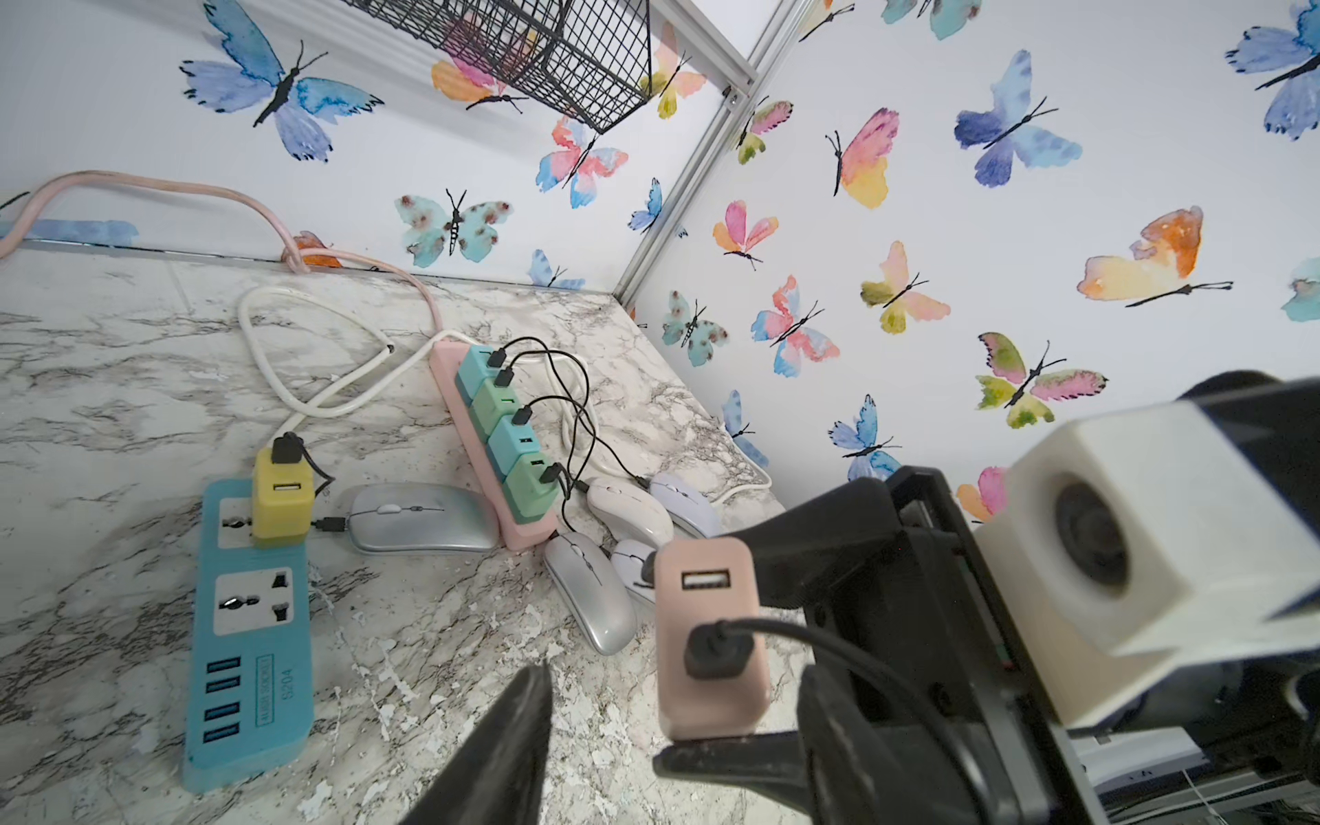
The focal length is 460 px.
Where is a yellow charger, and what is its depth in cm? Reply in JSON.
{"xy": [282, 500], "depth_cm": 26.5}
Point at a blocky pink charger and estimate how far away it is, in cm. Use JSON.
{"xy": [711, 706], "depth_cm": 10.8}
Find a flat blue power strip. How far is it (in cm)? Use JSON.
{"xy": [250, 642], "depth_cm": 25.3}
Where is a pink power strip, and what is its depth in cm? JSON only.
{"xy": [486, 443], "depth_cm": 43.3}
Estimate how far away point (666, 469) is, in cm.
62.9
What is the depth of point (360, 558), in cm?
34.1
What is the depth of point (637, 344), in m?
0.814
